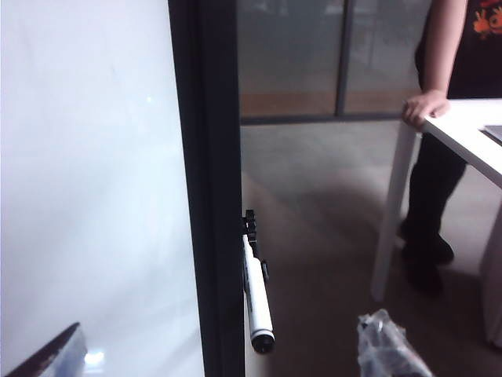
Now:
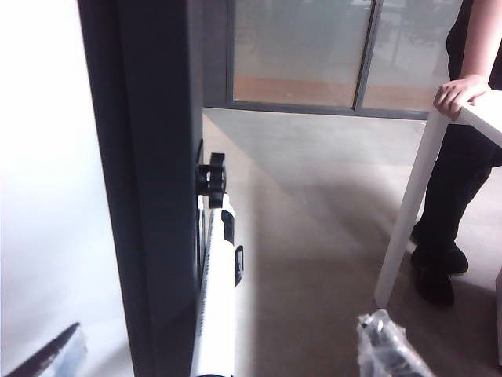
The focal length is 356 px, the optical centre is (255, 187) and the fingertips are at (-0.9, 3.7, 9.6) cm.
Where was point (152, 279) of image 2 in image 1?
[219, 285]
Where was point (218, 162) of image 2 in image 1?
[251, 216]
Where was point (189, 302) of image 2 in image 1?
[240, 297]
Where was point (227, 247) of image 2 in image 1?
[256, 262]
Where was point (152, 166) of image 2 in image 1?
[222, 225]
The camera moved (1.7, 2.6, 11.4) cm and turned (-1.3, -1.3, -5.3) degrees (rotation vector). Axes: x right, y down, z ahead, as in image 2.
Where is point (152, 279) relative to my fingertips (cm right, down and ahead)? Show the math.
Match in image 1: (219, 285)
Lens distortion: small
With the camera's turn undone = (219, 285) rotated by (1.3, 1.3, 5.3) degrees = (219, 273)
Shift in x = 219 - 152 = 67 px
Pixels from centre = 219 - 255 = -36 px
Depth = (focal length * move right - pixels from centre * move ahead) / shift = (356 * 1.7 - (-36) * 11.4) / 67 = (605.2 - (-410.4)) / 67 = 1015.6 / 67 = 15.2 cm
Right of the camera = (x - centre x) * depth / focal length = (152 - 255) * 15.2 / 356 = -4.4 cm
Down from the camera = (y - centre y) * depth / focal length = (279 - 187) * 15.2 / 356 = 3.9 cm
From the fingertips = (right, down, depth) - fingertips = (-4.4, 3.9, 15.2) - (-0.9, 3.7, 9.6) = (-3.5, 0.2, 5.6) cm
Would closing now pinch that exact spot? no
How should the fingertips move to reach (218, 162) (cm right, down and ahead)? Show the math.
Match in image 1: (251, 216)
Lens distortion: small
With the camera's turn undone = (251, 216) rotated by (1.3, 1.3, 5.3) degrees = (257, 208)
Shift in y = 208 - 162 = 46 px
Pixels from centre = 208 - 187 = 21 px
Depth = (focal length * move down - pixels from centre * move ahead) / shift = (356 * 2.6 - 21 * 11.4) / 46 = (925.6 - 239.4) / 46 = 686.2 / 46 = 14.9 cm
Right of the camera = (x - centre x) * depth / focal length = (218 - 255) * 14.9 / 356 = -1.5 cm
Down from the camera = (y - centre y) * depth / focal length = (162 - 187) * 14.9 / 356 = -1.0 cm
From the fingertips = (right, down, depth) - fingertips = (-1.5, -1.0, 14.9) - (-0.9, 3.7, 9.6) = (-0.6, -4.7, 5.3) cm
Would closing now pinch that exact spot? no
